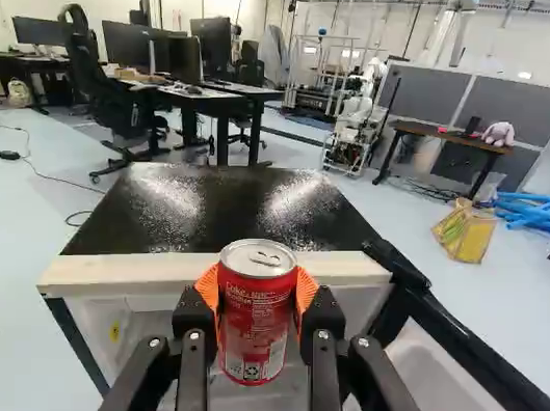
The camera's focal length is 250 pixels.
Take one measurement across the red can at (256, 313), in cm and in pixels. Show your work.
True span: about 11.4 cm
Endpoints: (256, 239), (256, 385)
Span in the image = 385 - 239 = 146 px
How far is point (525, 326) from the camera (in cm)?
132.6
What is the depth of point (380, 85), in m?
2.874
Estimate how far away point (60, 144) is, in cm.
286.0
